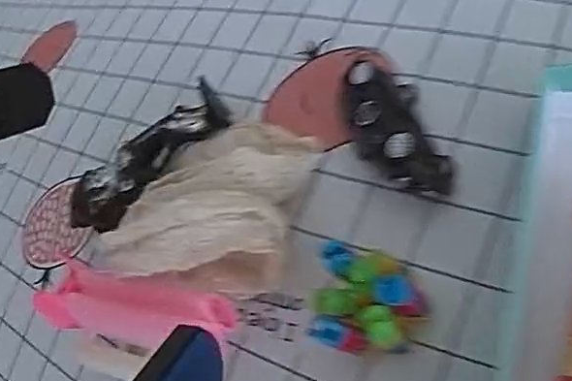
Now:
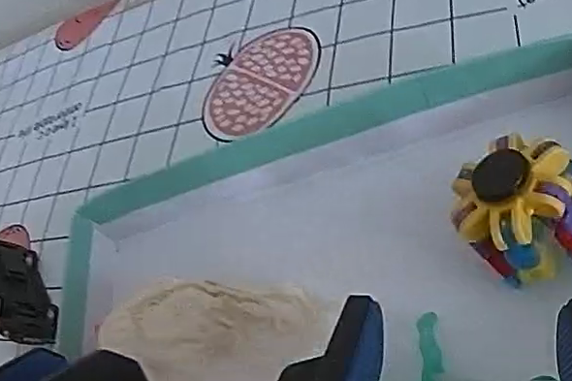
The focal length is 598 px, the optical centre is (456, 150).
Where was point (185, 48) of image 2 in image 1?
out of view
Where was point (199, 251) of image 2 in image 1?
out of view
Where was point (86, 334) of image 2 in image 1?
[536, 211]
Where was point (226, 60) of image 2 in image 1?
out of view
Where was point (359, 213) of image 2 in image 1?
out of view
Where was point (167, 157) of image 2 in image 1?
out of view
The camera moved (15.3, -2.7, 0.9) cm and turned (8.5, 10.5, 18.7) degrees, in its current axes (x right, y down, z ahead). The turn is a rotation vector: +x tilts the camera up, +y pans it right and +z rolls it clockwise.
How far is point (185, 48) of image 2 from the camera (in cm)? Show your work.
Same point in image 1: out of view, so can't triangulate
Estimated depth ~ 31.9 cm
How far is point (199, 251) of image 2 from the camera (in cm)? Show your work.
Same point in image 1: out of view, so can't triangulate
Estimated depth ~ 22.3 cm
